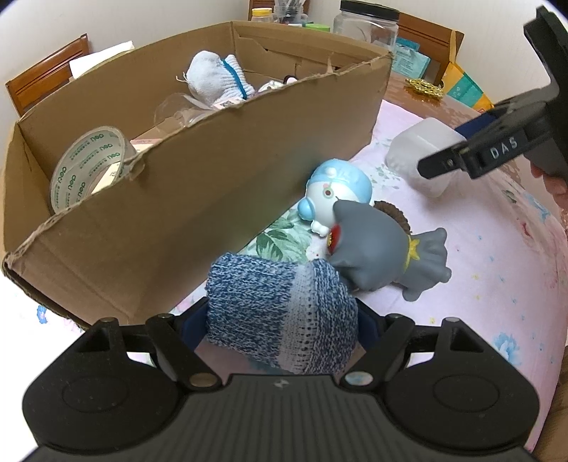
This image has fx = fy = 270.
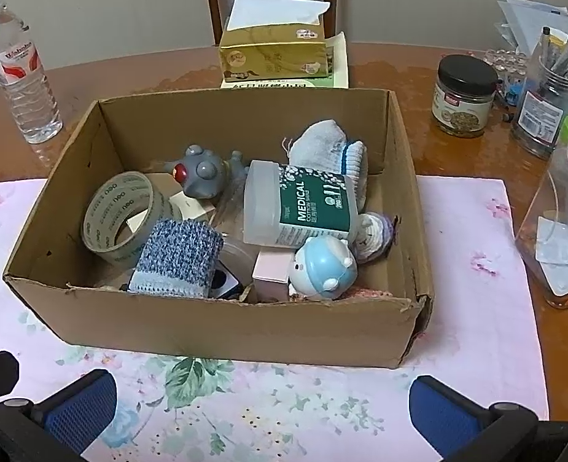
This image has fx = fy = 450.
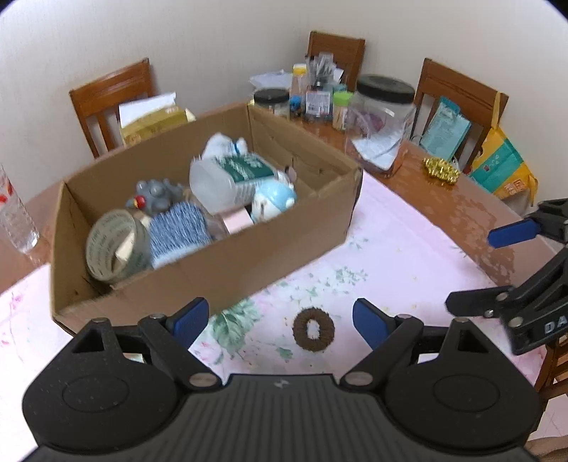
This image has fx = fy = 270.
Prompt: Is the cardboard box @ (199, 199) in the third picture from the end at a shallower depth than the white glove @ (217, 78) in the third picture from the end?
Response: Yes

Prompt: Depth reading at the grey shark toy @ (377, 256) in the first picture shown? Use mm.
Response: 129 mm

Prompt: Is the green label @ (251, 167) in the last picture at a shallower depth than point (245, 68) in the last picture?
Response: Yes

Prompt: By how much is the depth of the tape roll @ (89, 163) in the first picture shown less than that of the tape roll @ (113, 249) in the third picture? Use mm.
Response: 108 mm

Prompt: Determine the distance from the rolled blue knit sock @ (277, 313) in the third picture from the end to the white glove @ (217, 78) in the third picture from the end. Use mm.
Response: 260 mm

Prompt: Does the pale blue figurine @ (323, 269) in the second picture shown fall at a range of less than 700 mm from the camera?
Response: Yes

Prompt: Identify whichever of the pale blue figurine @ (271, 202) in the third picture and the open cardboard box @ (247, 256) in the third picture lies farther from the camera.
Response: The pale blue figurine

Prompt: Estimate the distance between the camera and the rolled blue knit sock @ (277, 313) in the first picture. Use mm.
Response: 114 mm

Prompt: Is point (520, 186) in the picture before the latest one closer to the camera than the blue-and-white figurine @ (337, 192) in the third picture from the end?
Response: No

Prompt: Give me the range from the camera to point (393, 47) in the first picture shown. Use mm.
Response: 284 mm

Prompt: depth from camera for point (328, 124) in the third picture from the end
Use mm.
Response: 160 mm

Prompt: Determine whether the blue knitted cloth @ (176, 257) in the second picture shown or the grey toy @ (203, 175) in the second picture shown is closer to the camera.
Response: The blue knitted cloth

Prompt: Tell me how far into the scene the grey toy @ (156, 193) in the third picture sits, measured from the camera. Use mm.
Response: 284 mm

